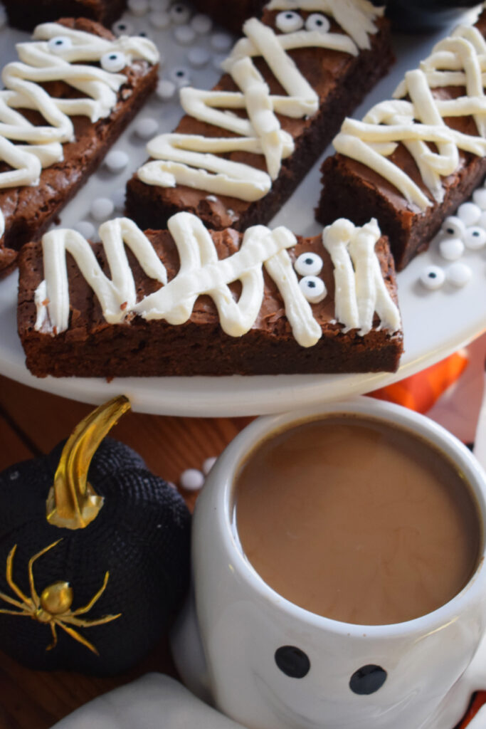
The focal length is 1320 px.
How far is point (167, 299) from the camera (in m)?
0.38
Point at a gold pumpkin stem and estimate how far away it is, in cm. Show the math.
Pixel: (75, 468)
Edges: (60, 526), (119, 395)
Size in pixels = √((119 - 60)² + (526 - 395)²) = 144 px
Real size ≈ 3.9 cm
Distance = focal length · real size / size in pixels = 1320 · 3.9 / 144 = 35.8 cm
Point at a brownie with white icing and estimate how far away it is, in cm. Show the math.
Pixel: (208, 302)
Edges: (21, 302), (394, 300)
Size in pixels = √((394 - 21)² + (302 - 300)²) = 373 px
Real size ≈ 10.8 cm
Distance = focal length · real size / size in pixels = 1320 · 10.8 / 373 = 38.2 cm
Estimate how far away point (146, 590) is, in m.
0.38
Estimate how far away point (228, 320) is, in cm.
37.4
